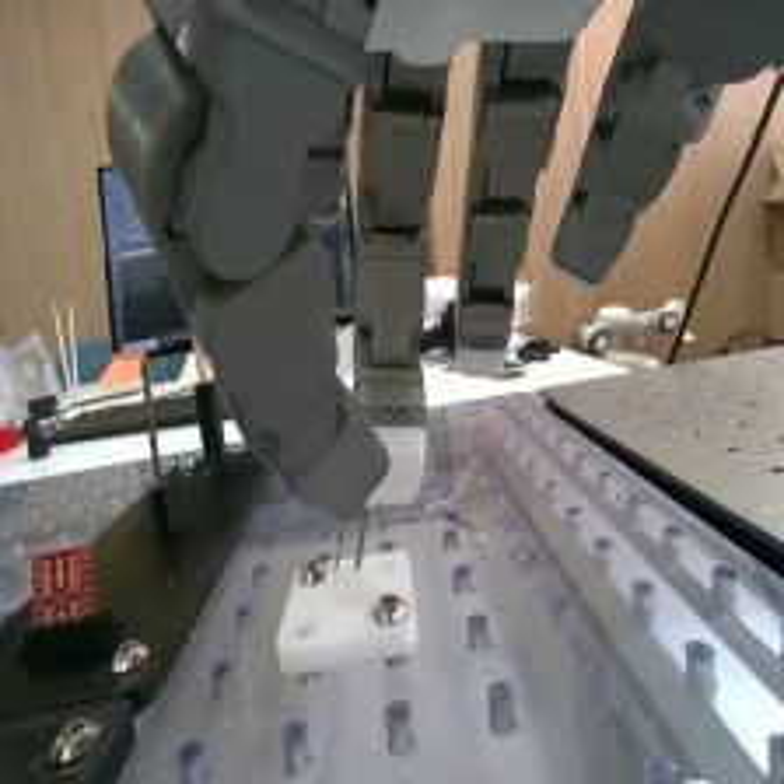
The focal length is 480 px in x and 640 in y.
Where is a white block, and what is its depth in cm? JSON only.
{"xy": [323, 635], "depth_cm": 13.3}
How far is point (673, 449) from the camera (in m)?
0.234
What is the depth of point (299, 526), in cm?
21.4
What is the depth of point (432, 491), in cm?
22.9
